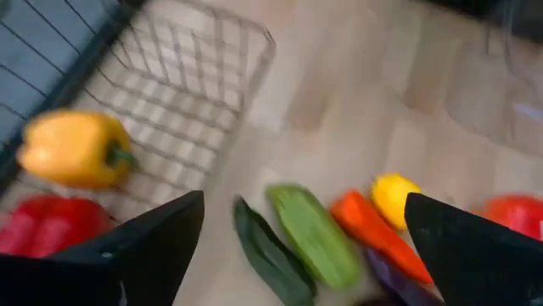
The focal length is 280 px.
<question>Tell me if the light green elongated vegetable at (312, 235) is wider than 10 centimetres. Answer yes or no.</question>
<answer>No</answer>
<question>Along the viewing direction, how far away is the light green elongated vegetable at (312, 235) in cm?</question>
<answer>27.6 centimetres</answer>
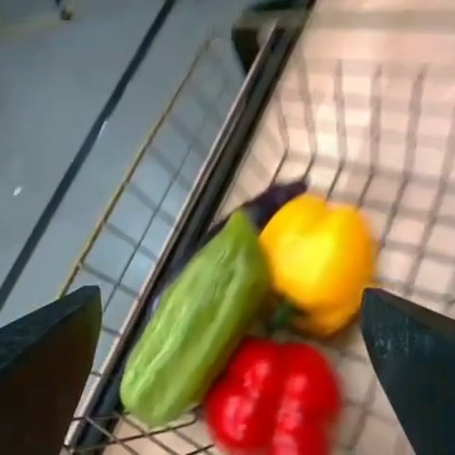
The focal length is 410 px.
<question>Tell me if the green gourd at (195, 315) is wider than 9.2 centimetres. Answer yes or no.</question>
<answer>No</answer>
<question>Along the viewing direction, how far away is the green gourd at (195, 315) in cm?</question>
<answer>21.6 centimetres</answer>
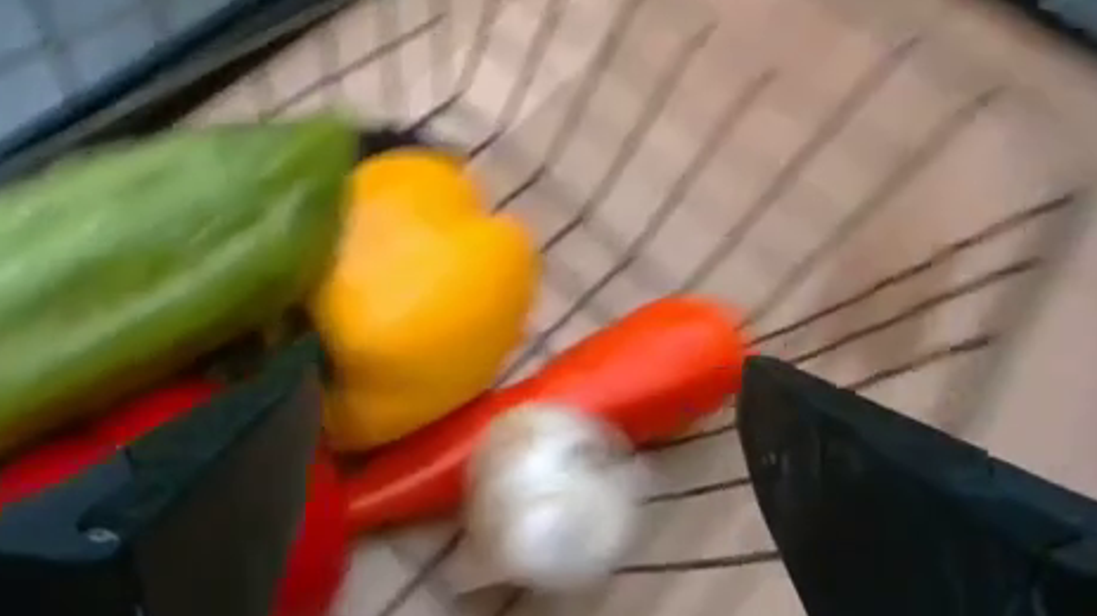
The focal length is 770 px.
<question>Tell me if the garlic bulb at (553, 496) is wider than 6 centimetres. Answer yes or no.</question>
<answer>No</answer>
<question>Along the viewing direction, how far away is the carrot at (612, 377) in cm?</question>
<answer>23.8 centimetres</answer>
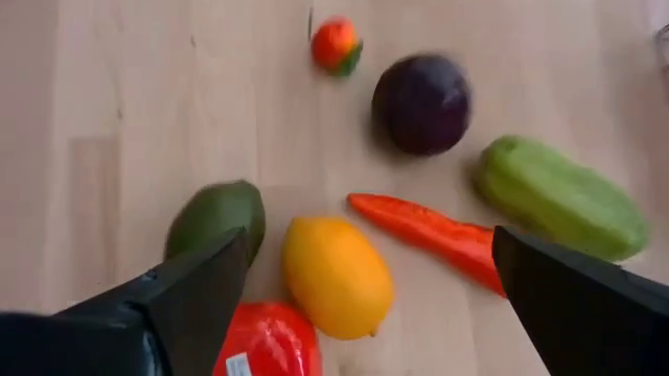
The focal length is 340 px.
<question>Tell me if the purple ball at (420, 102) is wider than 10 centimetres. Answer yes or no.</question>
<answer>No</answer>
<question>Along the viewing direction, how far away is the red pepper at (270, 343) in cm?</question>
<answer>16.8 centimetres</answer>
